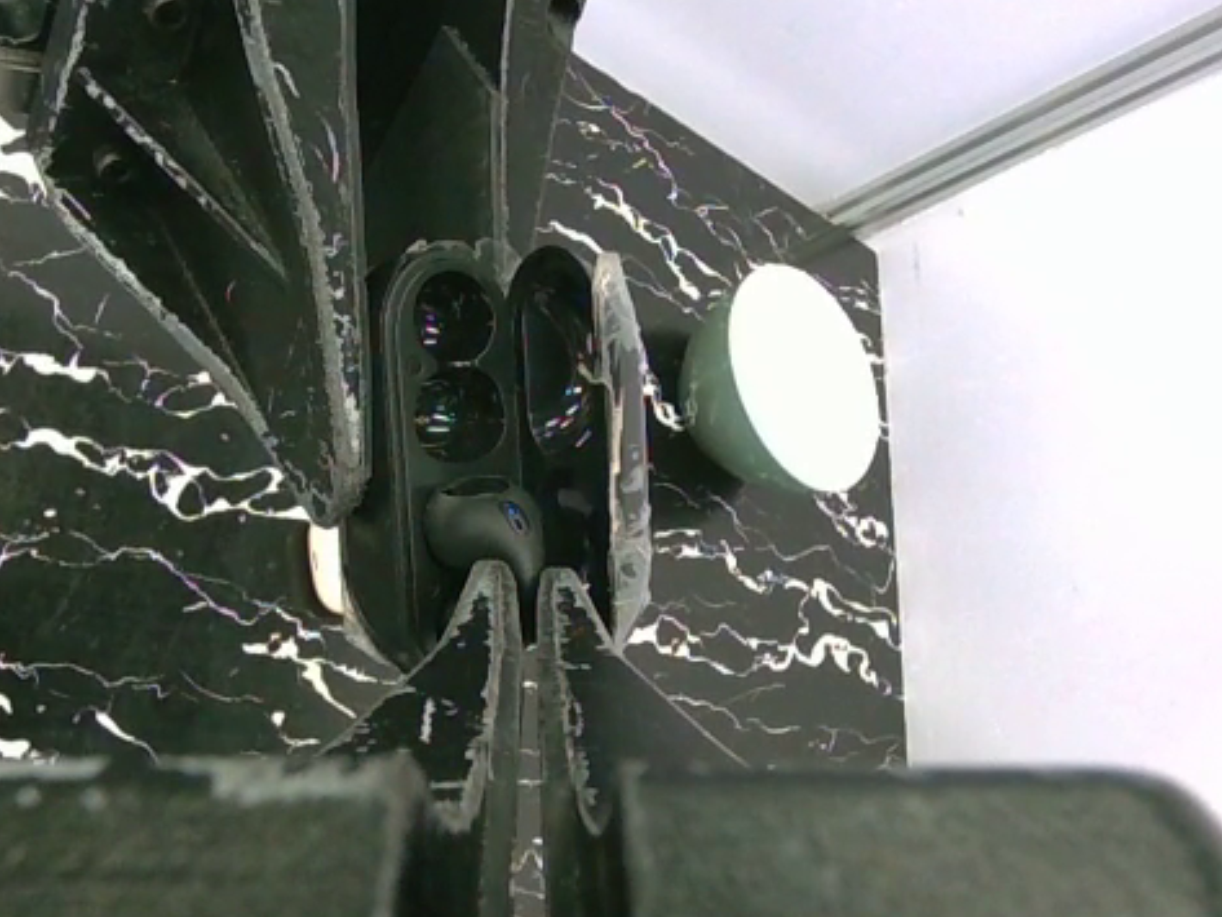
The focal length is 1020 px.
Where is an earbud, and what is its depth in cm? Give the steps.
Location: (481, 520)
Edges: (427, 505), (544, 547)
Apparent size = sqrt((544 - 427)^2 + (547 - 505)^2) = 124 px
Real size ≈ 1.8 cm
Distance = focal length * real size / apparent size = 1020 * 1.8 / 124 = 14.8 cm
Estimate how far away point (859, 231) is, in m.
0.909
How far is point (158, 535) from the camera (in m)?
0.443
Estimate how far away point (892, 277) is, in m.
0.899
